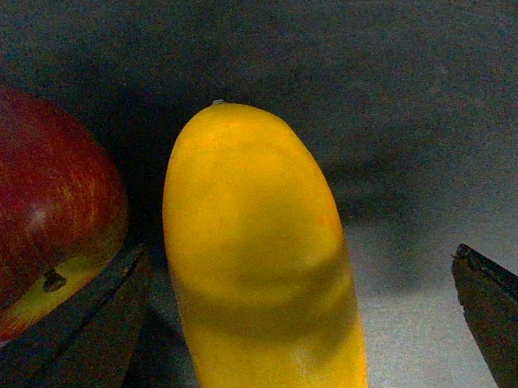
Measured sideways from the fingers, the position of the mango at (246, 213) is 1.2cm left.
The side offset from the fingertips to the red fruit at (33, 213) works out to 6.7cm left.
